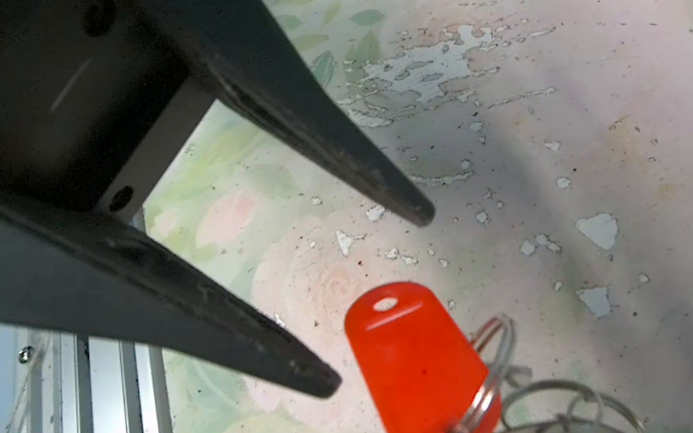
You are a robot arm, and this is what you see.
[request] Which one is less deep in the scene, the spot at column 515, row 17 or the spot at column 529, row 201?
[reply] spot at column 529, row 201
[request] I'm wondering how far the spot at column 637, row 219 is from the spot at column 515, row 17. Answer in centimeters. Leave out the unit.
[reply] 15.7
[request] Is the spot at column 119, row 391 in front of the spot at column 637, row 219, as seen from the camera?
[reply] no
[request] Does the spot at column 505, row 258 or the spot at column 390, row 125 sit farther from the camera?
[reply] spot at column 390, row 125
[request] Work out how far the spot at column 584, row 148 is from the camera's viewpoint. Answer in centimeters. Leave out the unit.
[reply] 27.5
[request] How far are the spot at column 119, row 391 and the spot at column 584, row 148 from each other? Answer in centimeters. Leave out the unit.
[reply] 30.0
